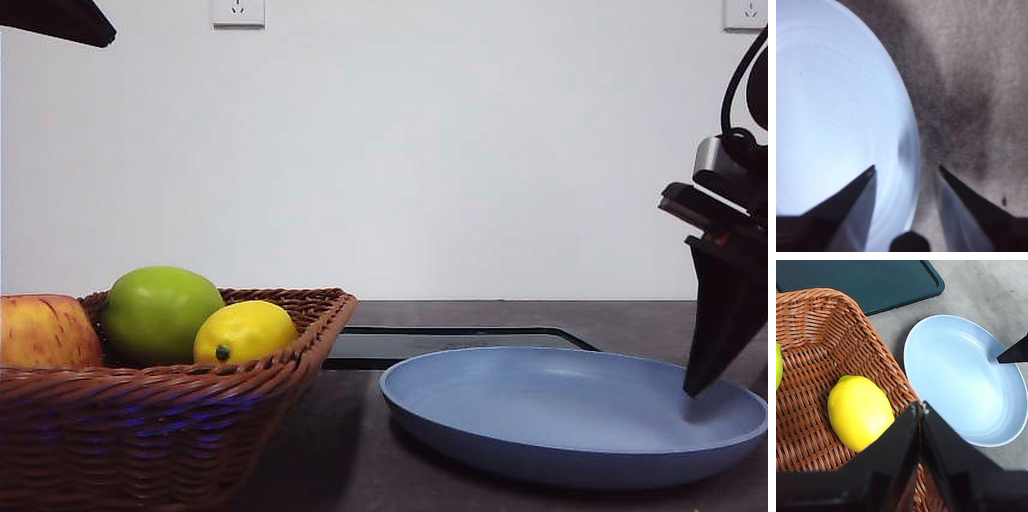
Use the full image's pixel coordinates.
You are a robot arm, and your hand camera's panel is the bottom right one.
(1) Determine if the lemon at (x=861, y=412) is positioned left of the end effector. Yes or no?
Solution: yes
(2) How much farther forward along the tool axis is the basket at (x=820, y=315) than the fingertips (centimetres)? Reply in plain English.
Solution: 21.8 centimeters forward.
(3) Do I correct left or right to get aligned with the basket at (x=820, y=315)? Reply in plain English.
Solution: It's left for the basket at (x=820, y=315).
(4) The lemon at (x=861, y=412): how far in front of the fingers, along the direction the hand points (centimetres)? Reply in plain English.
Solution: About 12.3 centimeters.
